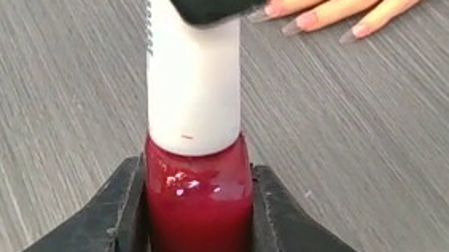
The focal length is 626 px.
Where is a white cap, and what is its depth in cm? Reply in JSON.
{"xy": [193, 83], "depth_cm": 10.0}
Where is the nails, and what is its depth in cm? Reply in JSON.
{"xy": [304, 23], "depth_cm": 38.9}
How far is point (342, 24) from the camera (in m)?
0.397
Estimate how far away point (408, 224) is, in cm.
32.3
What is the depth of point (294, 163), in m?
0.346
